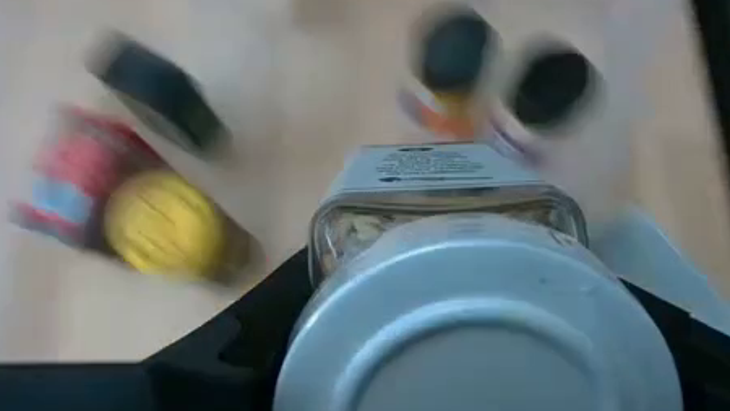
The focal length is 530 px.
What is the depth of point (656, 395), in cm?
6.2
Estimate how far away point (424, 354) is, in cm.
6.2
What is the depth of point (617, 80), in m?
0.41
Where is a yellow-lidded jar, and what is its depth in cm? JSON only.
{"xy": [172, 234], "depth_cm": 26.0}
